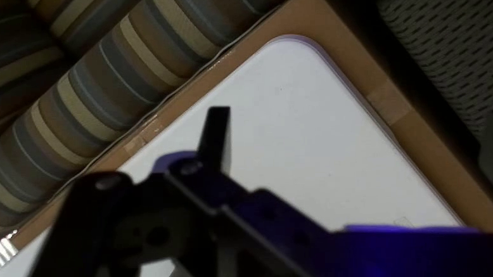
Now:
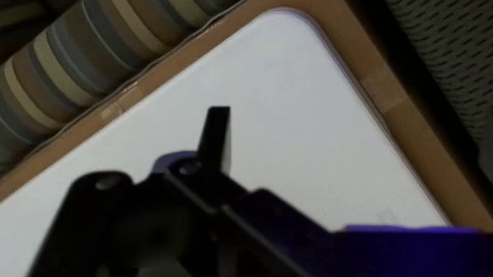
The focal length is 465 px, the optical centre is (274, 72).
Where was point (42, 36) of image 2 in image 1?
[65, 78]
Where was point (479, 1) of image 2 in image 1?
[470, 13]
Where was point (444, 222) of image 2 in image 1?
[455, 225]
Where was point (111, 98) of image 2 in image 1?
[133, 131]
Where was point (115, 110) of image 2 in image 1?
[138, 142]
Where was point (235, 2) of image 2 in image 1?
[242, 32]
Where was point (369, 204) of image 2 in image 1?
[385, 213]
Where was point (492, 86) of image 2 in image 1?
[491, 91]
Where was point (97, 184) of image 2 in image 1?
on the gripper
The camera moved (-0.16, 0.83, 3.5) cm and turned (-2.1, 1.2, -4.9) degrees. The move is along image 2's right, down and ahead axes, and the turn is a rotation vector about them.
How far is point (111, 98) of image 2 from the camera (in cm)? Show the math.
In image 1: (133, 131)
Lens distortion: small
Corrected for the turn = (133, 131) rotated by (2.1, -1.2, 4.9) degrees = (119, 101)
Shift in x = 119 − 111 = 8 px, too small to triangulate
Depth ≈ 62.1 cm
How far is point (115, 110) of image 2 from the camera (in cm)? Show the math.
In image 1: (138, 142)
Lens distortion: small
Corrected for the turn = (138, 142) rotated by (2.1, -1.2, 4.9) degrees = (123, 113)
Shift in x = 123 − 115 = 8 px, too small to triangulate
Depth ≈ 59.6 cm
